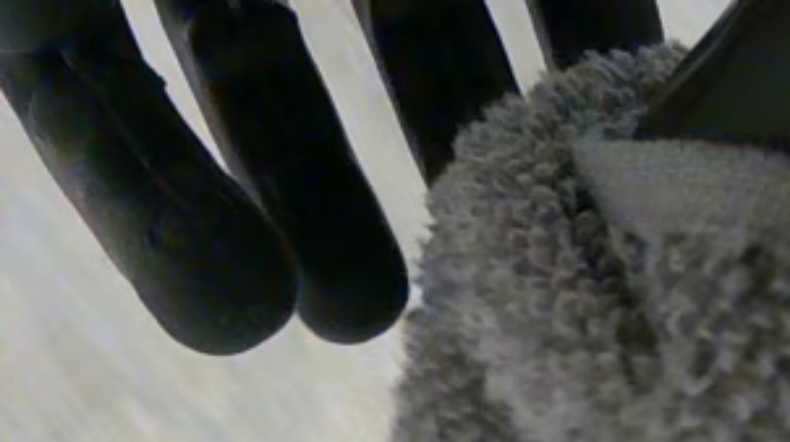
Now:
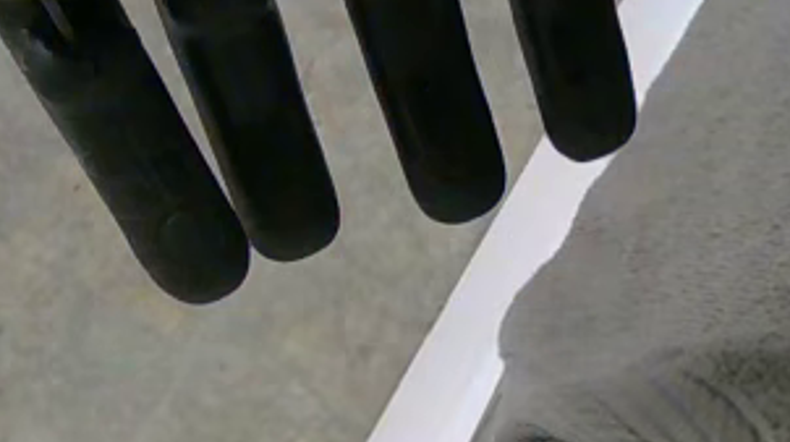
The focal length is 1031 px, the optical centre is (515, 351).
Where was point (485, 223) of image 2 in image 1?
out of view
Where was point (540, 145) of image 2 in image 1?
out of view
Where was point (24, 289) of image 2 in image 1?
out of view
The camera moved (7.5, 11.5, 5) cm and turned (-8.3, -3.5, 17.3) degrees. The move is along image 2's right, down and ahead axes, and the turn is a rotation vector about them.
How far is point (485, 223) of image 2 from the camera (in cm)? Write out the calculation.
Same point in image 1: out of view, so can't triangulate
Depth ≈ 65.0 cm
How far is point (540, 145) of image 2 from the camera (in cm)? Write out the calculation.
Same point in image 1: out of view, so can't triangulate
Depth ≈ 64.8 cm
